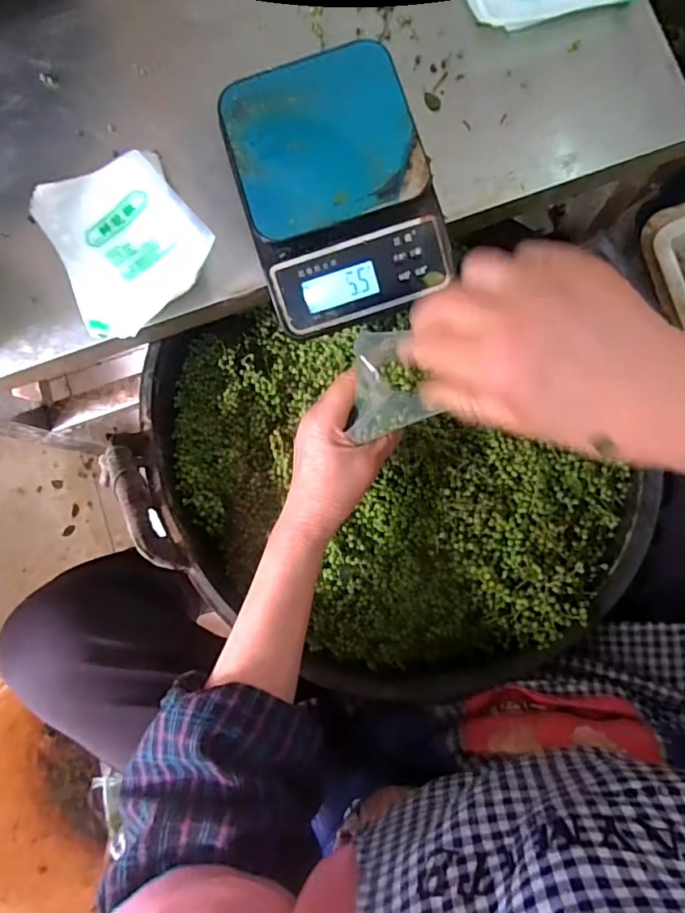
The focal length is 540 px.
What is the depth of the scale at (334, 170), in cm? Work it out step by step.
Edge pixels: (297, 60), (376, 315)
Actual size ≈ 22.4 cm
Size in pixels = √((376 − 297)² + (315 − 60)²) = 267 px
Depth = focal length × actual size / size in pixels = 540 × 22.4 / 267 = 45.3 cm
